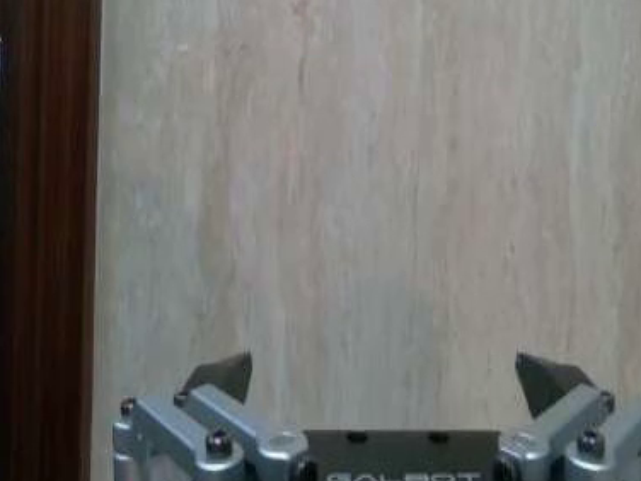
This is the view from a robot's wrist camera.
### How much distance lies between point <111, 46> and point <471, 139>, point to point in cm? Return JSON.
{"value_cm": 28.3}

### At what distance from the camera does point <396, 318> appear in cm? Return JSON.
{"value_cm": 43.6}

### What's the 3D distance point <396, 318> to point <575, 24> in cm? Return JSON.
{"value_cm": 22.8}

### Distance from point <213, 237> to point <200, 283> in cm? Return JSON.
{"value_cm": 2.9}

### distance from camera to point <456, 113> in cm? Return JSON.
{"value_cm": 42.7}

### Depth of point <213, 237> from the viewer in cm? Return JSON.
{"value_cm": 43.3}

